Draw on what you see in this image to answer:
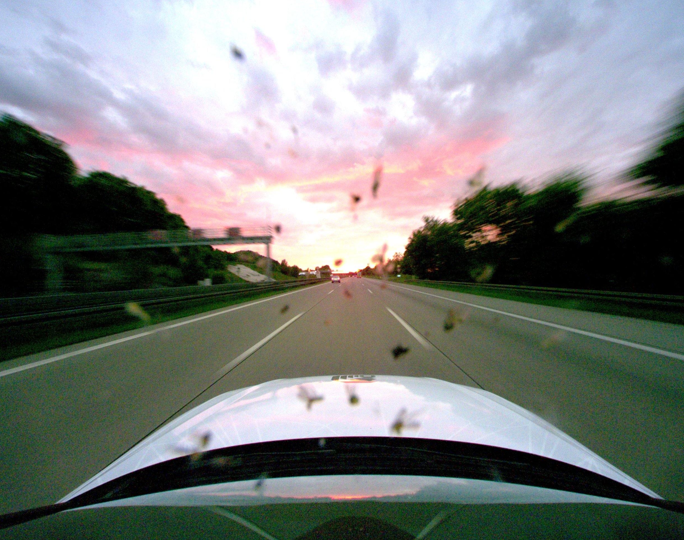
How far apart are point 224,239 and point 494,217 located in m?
26.6

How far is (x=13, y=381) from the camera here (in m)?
4.29

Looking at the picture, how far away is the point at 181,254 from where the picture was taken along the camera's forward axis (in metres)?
67.0

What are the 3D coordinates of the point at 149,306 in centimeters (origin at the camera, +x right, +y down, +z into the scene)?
(-693, 132, 992)

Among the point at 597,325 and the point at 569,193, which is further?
the point at 569,193

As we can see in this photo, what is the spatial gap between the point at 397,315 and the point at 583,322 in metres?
5.51

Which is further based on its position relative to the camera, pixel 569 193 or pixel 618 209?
pixel 569 193

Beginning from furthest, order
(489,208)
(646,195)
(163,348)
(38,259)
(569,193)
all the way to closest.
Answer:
1. (38,259)
2. (489,208)
3. (569,193)
4. (646,195)
5. (163,348)

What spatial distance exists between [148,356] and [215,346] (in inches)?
48.3

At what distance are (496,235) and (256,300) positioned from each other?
22517 mm

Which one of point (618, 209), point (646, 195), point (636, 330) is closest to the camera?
point (636, 330)

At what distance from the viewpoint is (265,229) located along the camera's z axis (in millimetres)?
28345

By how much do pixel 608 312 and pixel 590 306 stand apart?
96 centimetres

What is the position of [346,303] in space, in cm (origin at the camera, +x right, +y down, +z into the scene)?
(29, 183, 1488)

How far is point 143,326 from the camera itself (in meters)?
8.96

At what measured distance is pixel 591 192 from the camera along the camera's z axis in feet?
56.3

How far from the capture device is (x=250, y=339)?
6.76 m

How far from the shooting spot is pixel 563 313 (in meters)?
9.34

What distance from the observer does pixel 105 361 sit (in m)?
5.21

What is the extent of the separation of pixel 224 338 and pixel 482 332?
21.5 feet

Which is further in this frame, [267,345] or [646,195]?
[646,195]

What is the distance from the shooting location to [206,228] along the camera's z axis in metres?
28.6

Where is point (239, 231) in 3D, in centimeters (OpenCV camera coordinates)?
(-1100, -406, 2942)
